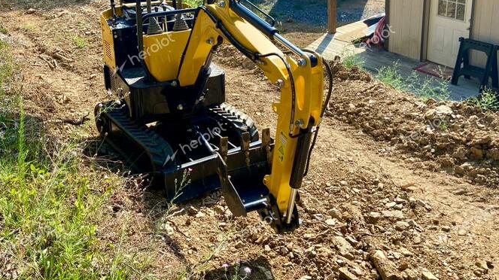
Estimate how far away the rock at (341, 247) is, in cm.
534.4
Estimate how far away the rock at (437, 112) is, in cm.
759.0
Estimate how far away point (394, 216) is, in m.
5.834
